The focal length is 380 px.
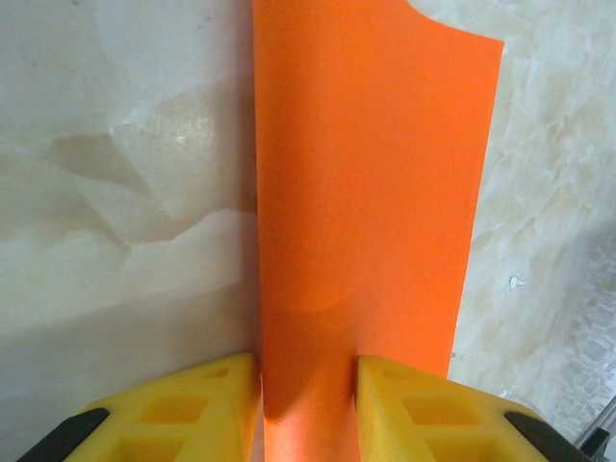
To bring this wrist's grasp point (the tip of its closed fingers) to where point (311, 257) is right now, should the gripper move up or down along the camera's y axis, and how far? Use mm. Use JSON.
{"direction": "up", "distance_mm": 29}

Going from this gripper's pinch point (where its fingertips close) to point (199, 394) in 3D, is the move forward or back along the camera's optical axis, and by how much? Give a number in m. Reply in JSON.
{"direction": "back", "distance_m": 0.022}

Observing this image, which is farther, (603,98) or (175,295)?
(603,98)

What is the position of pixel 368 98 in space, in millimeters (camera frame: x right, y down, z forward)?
(15, -31, 86)

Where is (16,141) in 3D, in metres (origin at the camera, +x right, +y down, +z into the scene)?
(-0.042, -0.014, 0.055)

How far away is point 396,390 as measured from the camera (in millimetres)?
72

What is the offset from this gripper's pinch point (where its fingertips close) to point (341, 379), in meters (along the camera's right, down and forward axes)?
(0.009, 0.003, 0.002)

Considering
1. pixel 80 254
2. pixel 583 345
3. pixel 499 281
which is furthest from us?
pixel 583 345

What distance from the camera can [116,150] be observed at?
0.208 feet

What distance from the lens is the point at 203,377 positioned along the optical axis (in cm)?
7.7

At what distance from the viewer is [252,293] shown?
88 millimetres

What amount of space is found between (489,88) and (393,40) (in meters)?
0.050

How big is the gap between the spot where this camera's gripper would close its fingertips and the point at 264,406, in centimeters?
1.4

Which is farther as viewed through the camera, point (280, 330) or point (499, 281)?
point (499, 281)

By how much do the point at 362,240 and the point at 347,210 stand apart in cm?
1.1

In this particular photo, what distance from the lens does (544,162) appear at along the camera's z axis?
0.159 m

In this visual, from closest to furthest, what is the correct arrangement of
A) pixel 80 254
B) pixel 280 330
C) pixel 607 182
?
pixel 80 254, pixel 280 330, pixel 607 182

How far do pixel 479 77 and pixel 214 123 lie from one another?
0.287ft

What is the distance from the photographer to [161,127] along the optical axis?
0.066 metres

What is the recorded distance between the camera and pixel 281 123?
72mm

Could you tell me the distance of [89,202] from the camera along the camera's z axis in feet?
0.207

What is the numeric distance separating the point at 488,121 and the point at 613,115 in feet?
0.396

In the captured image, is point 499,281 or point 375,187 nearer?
point 375,187

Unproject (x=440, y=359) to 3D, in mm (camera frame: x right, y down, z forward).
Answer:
(54, 49, 147)

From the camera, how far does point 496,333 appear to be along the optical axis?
6.94 inches

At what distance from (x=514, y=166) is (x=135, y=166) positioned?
13.7 cm

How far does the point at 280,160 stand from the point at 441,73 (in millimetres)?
59
